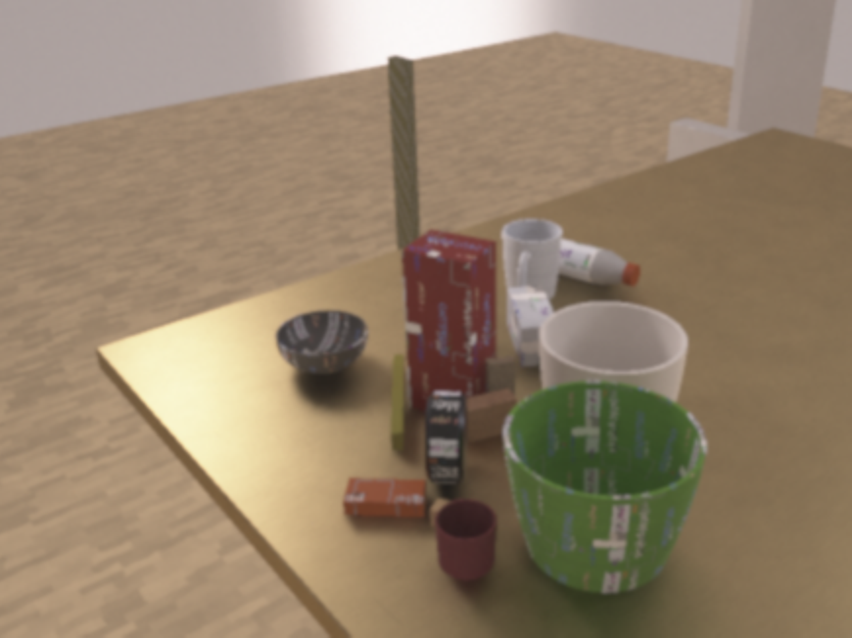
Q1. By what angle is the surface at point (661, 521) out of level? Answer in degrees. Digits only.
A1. 82

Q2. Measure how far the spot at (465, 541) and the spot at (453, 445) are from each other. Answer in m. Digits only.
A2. 0.105

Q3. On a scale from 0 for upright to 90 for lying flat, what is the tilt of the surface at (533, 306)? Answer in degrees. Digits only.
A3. 90

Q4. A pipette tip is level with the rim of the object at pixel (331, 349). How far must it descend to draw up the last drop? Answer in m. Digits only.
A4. 0.038

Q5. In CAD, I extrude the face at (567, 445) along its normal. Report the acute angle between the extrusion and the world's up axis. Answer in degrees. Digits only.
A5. 79

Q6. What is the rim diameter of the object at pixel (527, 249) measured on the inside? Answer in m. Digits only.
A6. 0.071

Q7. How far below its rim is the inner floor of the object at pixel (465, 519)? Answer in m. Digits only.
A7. 0.038

